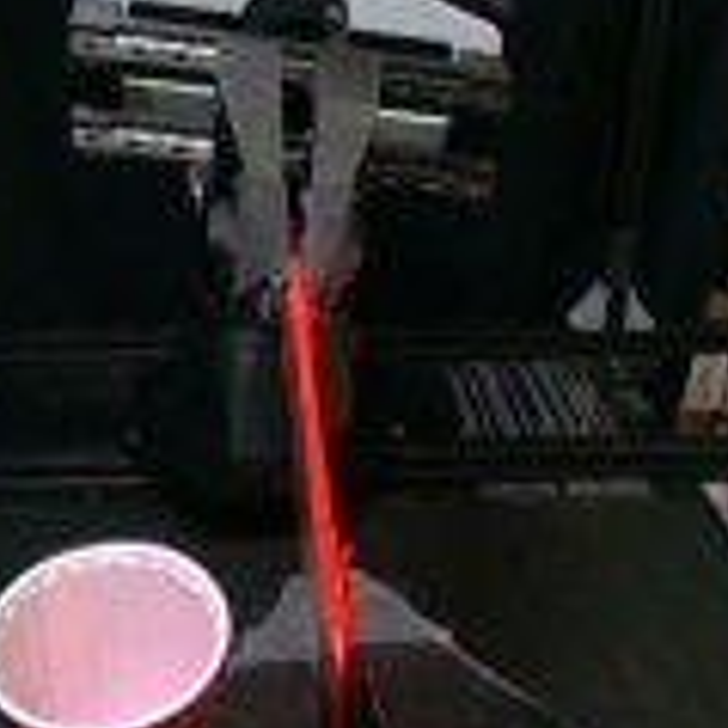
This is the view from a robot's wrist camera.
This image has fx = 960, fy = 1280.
<question>Compare the depth of the point at (x=602, y=82) and the point at (x=633, y=572). Which is farther?</question>
<answer>the point at (x=602, y=82)</answer>
<question>Estimate depth: the point at (x=88, y=480).</question>
<answer>640 millimeters</answer>
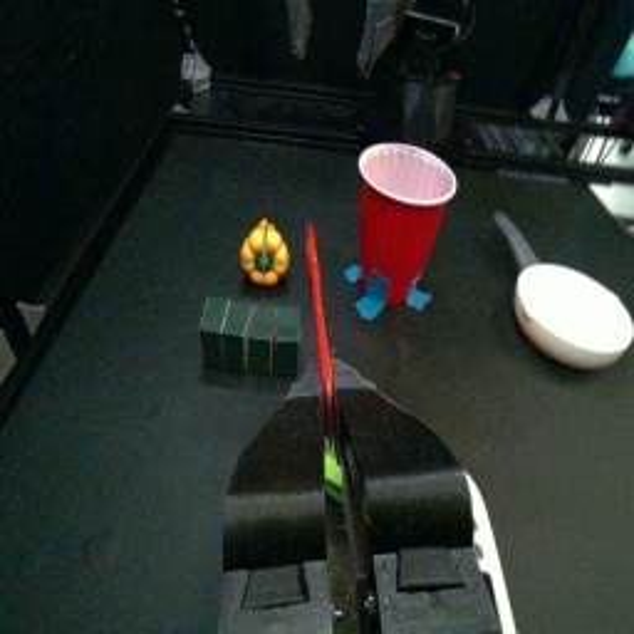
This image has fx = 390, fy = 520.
<question>Compare the depth of the small green block at (x=251, y=335) and the yellow pepper toy at (x=266, y=251). Which is farther?</question>
<answer>the yellow pepper toy</answer>
<question>Estimate depth: the point at (x=447, y=533).</question>
<answer>73 millimeters</answer>
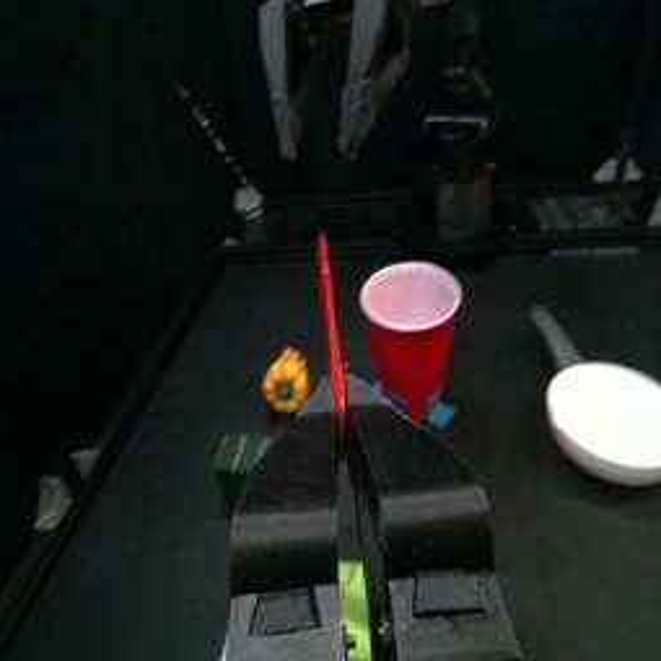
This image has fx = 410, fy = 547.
<question>Compare the depth of the point at (x=16, y=465) and the point at (x=351, y=314). Which is farther?</question>
<answer>the point at (x=351, y=314)</answer>
<question>Estimate depth: the point at (x=571, y=301).</question>
<answer>547 millimeters</answer>
